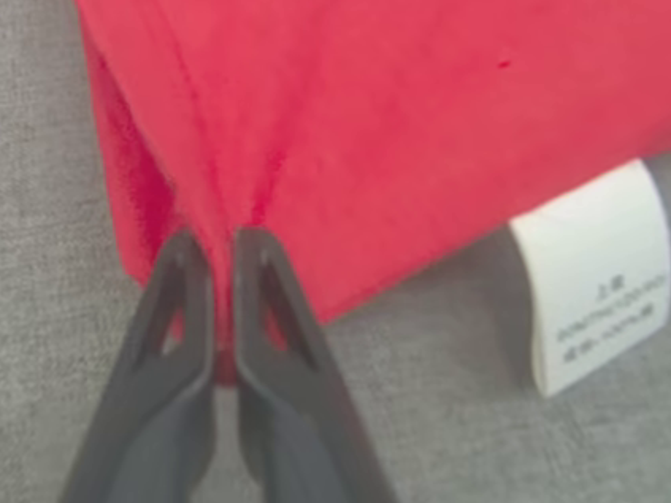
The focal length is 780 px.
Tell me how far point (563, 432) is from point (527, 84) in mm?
60

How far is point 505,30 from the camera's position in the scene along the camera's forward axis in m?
0.151

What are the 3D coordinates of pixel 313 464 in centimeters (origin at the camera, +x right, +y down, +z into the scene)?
(-0.2, 1.8, 7.2)

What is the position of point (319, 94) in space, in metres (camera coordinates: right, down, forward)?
(-0.003, -0.028, 0.138)

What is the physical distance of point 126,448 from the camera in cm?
7.1

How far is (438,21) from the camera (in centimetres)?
15.1

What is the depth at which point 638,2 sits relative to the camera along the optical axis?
0.159 meters

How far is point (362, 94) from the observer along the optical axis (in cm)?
14.0

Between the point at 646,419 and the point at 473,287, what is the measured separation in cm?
3.5

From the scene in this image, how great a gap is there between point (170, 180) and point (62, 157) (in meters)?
0.036

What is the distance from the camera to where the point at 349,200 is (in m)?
0.129

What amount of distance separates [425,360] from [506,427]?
0.054ft

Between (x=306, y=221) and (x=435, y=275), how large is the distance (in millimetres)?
33

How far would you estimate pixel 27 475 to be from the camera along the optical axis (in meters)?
0.127

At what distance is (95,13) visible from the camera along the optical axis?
142mm

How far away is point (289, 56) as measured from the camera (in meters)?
0.141

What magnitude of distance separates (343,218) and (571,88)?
5.2 cm

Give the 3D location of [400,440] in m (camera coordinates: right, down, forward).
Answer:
(0.010, 0.031, 0.137)
